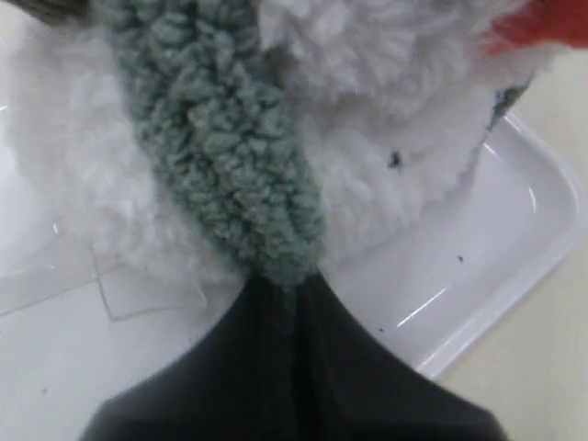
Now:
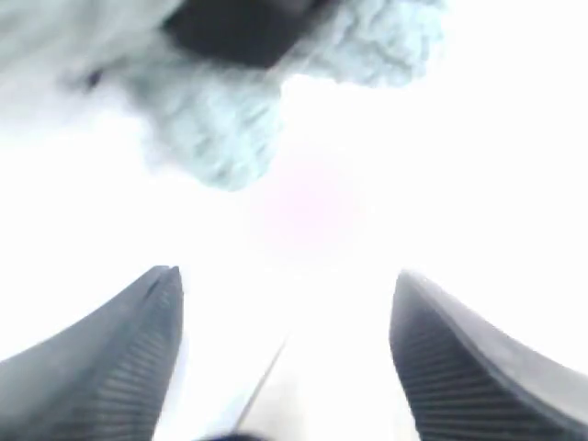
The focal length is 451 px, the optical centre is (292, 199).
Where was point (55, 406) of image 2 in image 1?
on the gripper
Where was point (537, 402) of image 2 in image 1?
on the gripper
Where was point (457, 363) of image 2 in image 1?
on the gripper
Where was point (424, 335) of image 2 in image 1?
on the gripper
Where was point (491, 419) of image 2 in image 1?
on the gripper
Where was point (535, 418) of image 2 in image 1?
on the gripper
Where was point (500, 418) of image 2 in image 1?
on the gripper
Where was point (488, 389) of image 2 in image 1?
on the gripper
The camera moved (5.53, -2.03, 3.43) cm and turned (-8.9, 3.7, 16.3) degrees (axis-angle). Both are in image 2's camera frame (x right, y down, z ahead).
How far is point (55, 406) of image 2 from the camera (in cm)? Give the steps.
Match in image 1: it moves with the camera, so can't triangulate
Depth by eye ≈ 5.5 cm
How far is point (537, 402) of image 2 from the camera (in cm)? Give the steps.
Match in image 1: it moves with the camera, so can't triangulate
Depth by eye ≈ 6.0 cm
